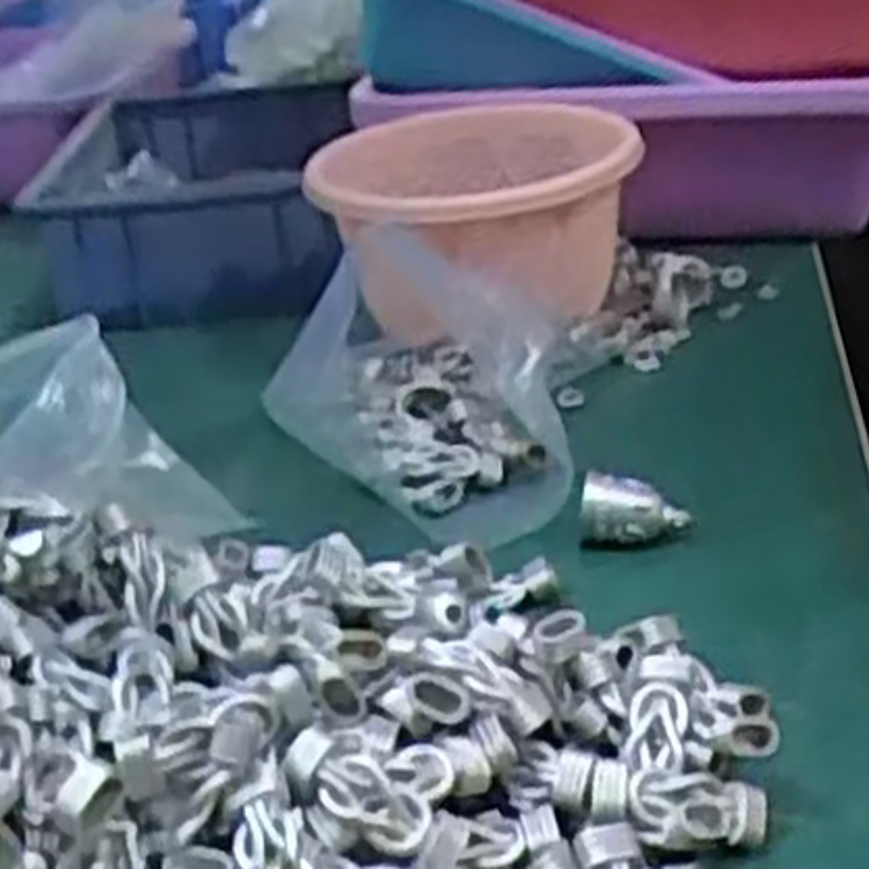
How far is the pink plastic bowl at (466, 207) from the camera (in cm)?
66.9
